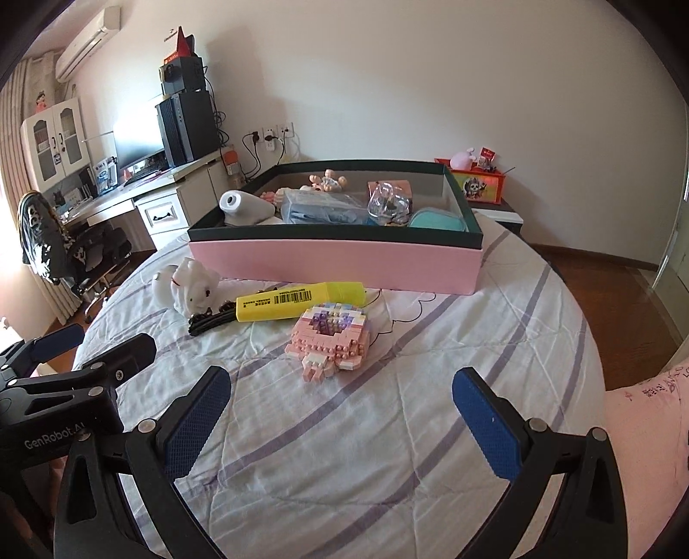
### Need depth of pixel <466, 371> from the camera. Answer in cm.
10.0 cm

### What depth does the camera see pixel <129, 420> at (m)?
0.138 m

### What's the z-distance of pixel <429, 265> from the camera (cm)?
20.5 cm

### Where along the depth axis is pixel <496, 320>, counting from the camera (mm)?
185 mm

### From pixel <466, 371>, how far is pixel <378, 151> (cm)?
138.0 cm

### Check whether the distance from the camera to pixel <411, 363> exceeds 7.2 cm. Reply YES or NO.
YES

